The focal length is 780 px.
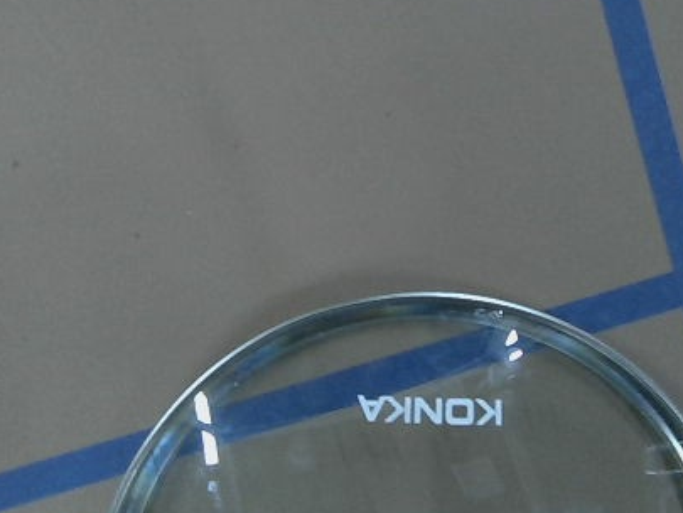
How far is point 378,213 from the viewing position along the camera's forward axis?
0.696 ft

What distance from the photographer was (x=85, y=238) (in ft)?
0.712

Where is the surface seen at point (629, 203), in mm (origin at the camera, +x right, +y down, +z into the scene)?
(78, -14, 208)

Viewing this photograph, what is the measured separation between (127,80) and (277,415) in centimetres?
9.9

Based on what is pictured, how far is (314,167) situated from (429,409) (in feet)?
0.240

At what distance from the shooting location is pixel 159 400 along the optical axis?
219 millimetres

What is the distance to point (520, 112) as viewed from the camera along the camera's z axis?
0.682 feet

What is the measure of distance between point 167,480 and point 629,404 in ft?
0.421

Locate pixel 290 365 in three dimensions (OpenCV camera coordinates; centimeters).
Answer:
(-1.4, 3.0, 21.6)

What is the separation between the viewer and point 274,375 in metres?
0.216

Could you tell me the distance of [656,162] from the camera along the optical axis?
207 mm

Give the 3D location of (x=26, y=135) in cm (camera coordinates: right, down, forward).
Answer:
(-8.4, -3.2, 21.6)

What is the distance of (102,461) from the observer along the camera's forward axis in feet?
0.727

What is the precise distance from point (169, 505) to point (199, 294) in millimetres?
58

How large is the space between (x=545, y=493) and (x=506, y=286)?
59 millimetres

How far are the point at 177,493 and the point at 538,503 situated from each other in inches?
3.91

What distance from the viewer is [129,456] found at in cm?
22.1

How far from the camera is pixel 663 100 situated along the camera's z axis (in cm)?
20.6
